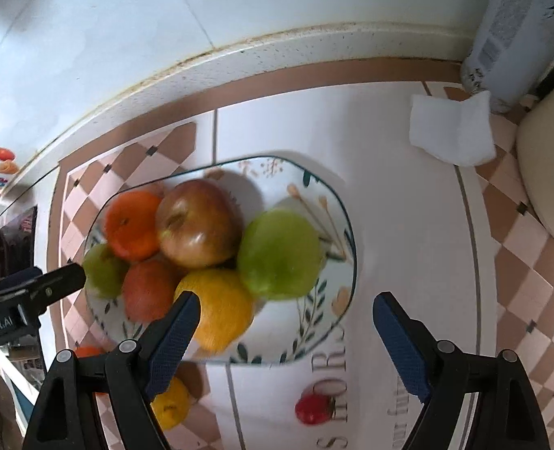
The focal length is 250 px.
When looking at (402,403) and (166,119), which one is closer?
(402,403)

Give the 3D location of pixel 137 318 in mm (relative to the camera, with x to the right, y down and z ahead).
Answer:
(-111, 74, 168)

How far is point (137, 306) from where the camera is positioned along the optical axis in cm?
16.4

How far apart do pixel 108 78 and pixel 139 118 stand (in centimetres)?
7.5

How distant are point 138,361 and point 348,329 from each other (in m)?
0.158

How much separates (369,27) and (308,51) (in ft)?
0.228

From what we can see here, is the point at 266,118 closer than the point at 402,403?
No

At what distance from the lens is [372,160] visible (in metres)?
0.198

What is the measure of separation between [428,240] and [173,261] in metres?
0.195

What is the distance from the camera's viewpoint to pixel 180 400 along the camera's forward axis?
6.49 inches

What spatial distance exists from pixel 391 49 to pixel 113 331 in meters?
0.414

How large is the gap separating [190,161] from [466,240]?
26.9cm

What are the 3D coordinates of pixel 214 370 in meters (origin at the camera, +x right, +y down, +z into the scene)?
(-0.057, 0.132, 0.196)

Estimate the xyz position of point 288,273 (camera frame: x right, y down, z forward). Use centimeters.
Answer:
(0.7, 2.8, 14.1)

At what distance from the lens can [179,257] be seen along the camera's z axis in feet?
0.519

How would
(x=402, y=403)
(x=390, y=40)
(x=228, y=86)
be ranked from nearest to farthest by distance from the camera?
(x=402, y=403) < (x=390, y=40) < (x=228, y=86)

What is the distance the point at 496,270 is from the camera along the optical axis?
155mm

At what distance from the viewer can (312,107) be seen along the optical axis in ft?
0.721

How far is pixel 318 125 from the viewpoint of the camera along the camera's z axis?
0.705ft

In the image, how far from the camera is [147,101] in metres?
0.249

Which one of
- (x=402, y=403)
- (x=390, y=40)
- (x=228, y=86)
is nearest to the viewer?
(x=402, y=403)

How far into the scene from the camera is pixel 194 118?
0.817 ft
